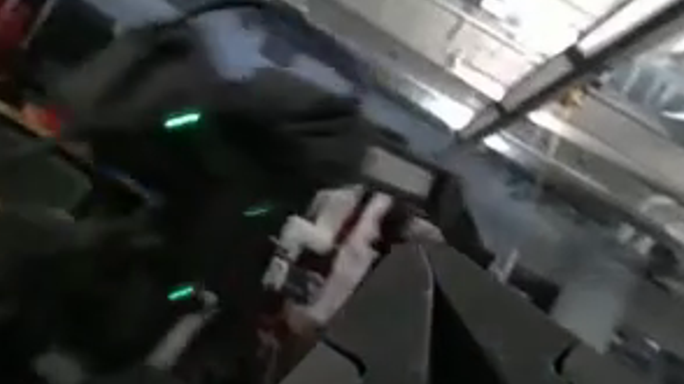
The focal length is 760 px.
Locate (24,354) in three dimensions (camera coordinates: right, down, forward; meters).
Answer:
(-0.158, 0.081, 0.382)

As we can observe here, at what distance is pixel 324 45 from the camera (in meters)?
4.99

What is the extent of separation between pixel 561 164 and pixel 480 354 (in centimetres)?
515.5

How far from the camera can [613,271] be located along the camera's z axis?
195.49 inches

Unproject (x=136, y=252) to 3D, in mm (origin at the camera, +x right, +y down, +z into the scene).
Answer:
(-99, 29, 368)

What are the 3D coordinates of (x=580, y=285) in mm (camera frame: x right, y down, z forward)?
(1565, 607, 4930)

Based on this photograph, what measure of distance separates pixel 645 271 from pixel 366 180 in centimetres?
495.0

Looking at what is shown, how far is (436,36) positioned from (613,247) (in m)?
1.86

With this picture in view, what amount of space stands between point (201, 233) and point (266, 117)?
0.230 ft

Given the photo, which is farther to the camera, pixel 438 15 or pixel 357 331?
pixel 438 15

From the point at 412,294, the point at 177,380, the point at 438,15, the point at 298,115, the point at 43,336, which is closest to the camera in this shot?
the point at 412,294

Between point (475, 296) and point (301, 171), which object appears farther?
point (301, 171)

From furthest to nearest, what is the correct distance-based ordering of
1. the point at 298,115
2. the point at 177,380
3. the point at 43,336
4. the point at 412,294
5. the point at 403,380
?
the point at 298,115 → the point at 43,336 → the point at 177,380 → the point at 412,294 → the point at 403,380

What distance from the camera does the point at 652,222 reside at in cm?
498.3

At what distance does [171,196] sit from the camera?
14.51 inches

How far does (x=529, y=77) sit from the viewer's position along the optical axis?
3793 mm

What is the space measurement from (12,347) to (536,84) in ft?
11.68

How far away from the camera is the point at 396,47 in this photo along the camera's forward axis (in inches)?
193.53

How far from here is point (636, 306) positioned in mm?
4920

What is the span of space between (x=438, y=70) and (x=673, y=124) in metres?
1.61

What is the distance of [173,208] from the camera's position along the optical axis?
372mm

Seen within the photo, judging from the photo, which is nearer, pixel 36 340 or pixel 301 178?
pixel 36 340

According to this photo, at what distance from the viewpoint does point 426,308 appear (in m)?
0.09
